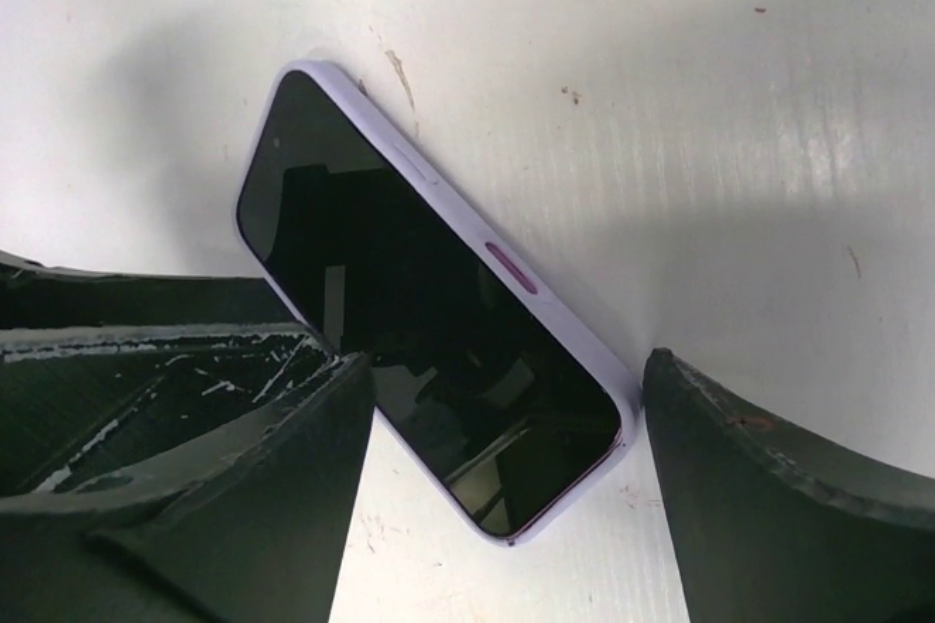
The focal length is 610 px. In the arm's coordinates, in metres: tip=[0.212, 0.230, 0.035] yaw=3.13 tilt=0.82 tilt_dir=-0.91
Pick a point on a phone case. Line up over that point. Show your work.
Phone case: pixel (589, 351)
Going straight down, the gripper lands at: (547, 342)
Offset right in the image ≈ 0.010 m
Offset up in the image ≈ -0.002 m
Image right, in the arm's axes = (cos(yaw), sin(yaw)) = (cos(3.13), sin(3.13)) = (-1.000, 0.012)
Image up, in the arm's axes = (-sin(yaw), cos(yaw)) = (-0.012, -1.000)
Move = offset right × image right + offset up × image up = 0.010 × (-1.000, 0.012) + (-0.002) × (-0.012, -1.000) = (-0.010, 0.002) m
Target = tip + move = (0.212, 0.230) + (-0.010, 0.002) = (0.202, 0.232) m
Distance to move = √((-0.010)² + 0.002²) = 0.010 m
Already lined up (within 0.02 m)? 0.010 < 0.02, so yes
